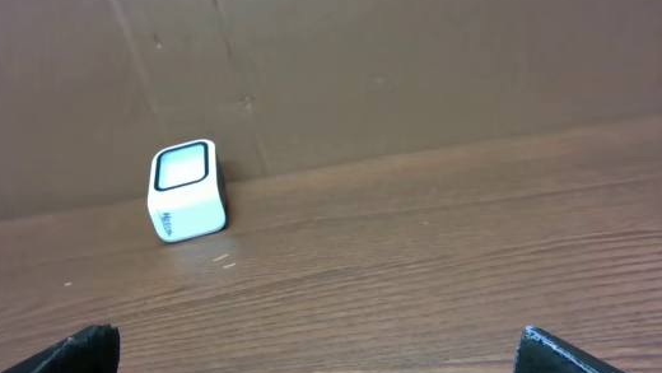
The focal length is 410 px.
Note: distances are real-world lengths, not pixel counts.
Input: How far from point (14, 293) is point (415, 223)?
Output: 48.5cm
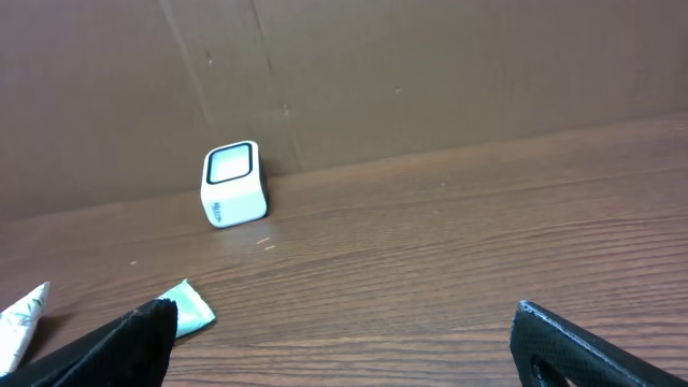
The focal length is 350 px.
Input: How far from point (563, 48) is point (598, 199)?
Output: 25.1cm
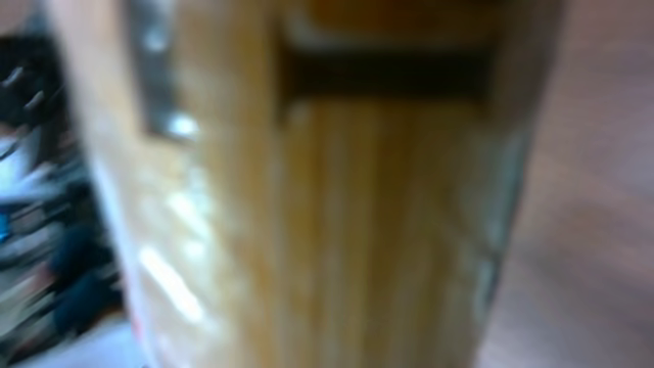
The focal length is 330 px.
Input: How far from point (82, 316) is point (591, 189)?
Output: 218.5cm
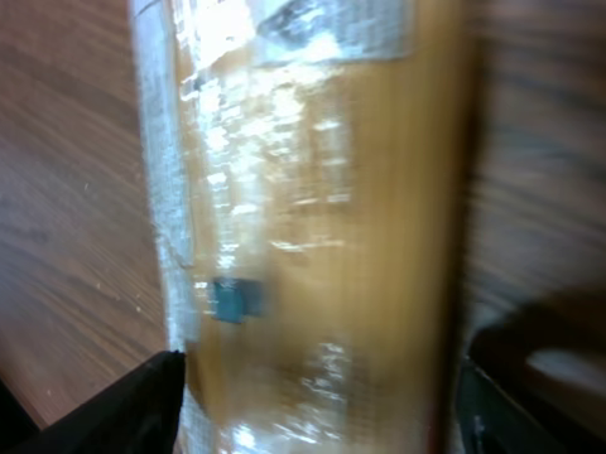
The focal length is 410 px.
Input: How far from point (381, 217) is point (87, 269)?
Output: 18.4cm
